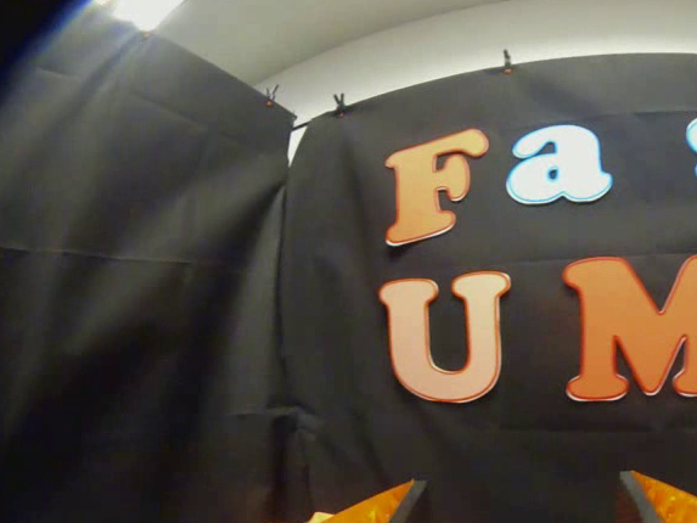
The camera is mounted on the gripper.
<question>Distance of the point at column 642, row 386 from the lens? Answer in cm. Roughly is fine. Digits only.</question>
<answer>53</answer>
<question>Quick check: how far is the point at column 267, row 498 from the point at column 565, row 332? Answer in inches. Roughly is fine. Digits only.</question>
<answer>34</answer>
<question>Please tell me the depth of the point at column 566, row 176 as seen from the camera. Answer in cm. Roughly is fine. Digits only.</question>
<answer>75</answer>
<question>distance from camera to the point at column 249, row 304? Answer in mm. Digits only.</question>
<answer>964</answer>
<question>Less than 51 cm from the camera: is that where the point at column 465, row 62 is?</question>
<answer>No.</answer>
